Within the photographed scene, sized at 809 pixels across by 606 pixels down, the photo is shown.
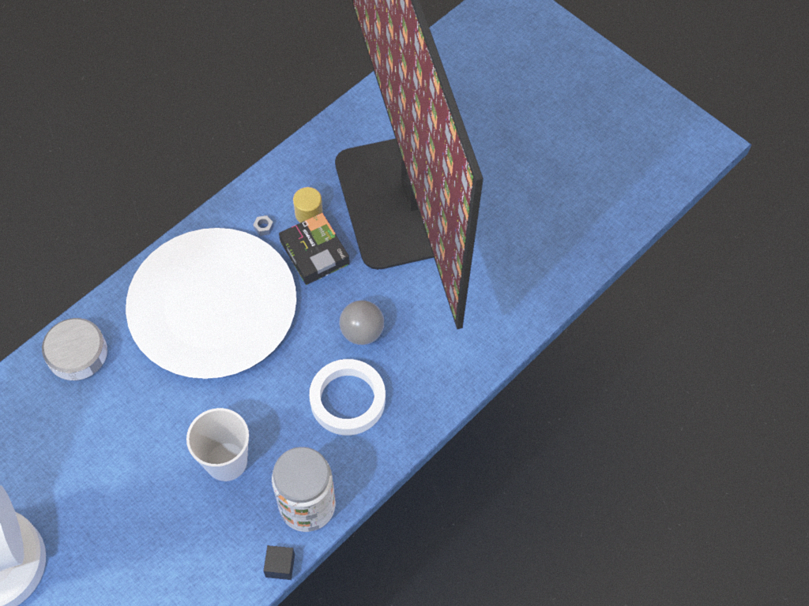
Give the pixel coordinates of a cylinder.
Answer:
(307, 203)

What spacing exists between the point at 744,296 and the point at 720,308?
0.06 m

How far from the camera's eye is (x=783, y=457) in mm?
2225

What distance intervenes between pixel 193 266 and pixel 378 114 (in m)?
0.39

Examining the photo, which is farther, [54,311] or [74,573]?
[54,311]

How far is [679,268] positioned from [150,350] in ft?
4.07

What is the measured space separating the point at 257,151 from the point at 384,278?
0.94 metres

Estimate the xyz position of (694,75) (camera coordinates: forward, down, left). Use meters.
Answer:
(2.654, -0.529, -0.672)

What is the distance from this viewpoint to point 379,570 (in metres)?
2.11

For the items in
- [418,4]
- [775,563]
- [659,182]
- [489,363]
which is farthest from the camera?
[775,563]

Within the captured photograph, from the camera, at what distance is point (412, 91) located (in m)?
1.44

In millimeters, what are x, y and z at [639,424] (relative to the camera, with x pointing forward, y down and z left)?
(2252, 239, -463)

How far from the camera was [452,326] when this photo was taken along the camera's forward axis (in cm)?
165.8

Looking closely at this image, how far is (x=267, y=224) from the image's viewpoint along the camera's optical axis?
1732mm

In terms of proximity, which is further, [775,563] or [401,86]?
[775,563]

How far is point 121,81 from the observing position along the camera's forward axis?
261.9cm

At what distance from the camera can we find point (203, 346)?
5.358 feet

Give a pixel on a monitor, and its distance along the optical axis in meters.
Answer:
[423,153], 1.459 meters

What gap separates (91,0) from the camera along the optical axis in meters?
2.73
